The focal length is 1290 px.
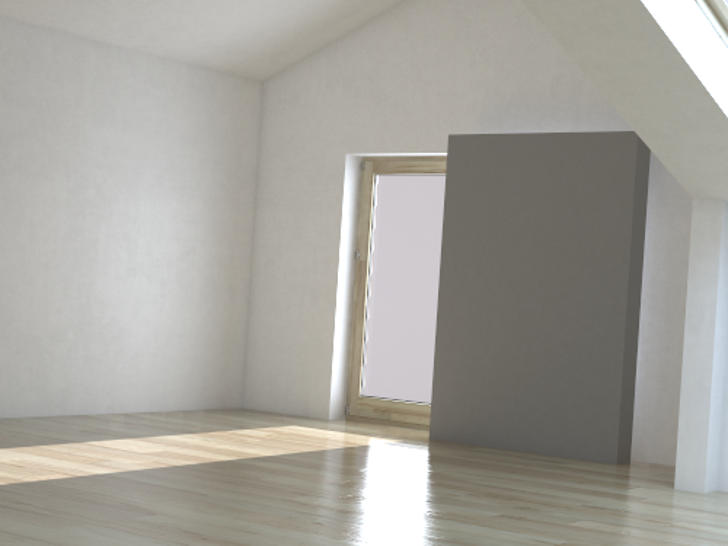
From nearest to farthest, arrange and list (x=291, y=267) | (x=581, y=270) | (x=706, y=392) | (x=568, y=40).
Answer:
(x=568, y=40), (x=706, y=392), (x=581, y=270), (x=291, y=267)

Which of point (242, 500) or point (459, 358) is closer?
point (242, 500)

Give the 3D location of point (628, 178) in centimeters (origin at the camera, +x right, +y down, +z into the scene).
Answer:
(176, -64, 853)

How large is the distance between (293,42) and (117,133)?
5.16 ft

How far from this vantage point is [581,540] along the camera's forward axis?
5.63 meters

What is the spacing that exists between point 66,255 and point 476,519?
4.85 metres

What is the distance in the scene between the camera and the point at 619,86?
649cm

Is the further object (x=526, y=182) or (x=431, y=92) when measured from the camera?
(x=431, y=92)

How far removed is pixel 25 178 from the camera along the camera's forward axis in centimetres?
969

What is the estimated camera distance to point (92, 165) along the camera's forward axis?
33.1 feet

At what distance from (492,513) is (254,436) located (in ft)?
10.6

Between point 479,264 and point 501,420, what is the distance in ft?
3.71

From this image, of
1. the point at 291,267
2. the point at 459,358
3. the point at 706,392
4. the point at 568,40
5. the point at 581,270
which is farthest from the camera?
the point at 291,267

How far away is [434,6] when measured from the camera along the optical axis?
33.3ft

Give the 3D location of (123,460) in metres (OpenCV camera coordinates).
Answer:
(-1.34, 1.07, 7.66)

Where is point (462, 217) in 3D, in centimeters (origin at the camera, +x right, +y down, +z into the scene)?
(71, -40, 944)

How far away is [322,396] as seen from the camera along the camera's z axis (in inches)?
421

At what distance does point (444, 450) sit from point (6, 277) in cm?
330

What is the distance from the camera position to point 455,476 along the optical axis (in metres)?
7.55

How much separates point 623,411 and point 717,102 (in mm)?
2843

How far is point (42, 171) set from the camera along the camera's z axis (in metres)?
9.79

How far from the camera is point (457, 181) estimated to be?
9.49 m

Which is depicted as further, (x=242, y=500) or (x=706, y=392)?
(x=706, y=392)
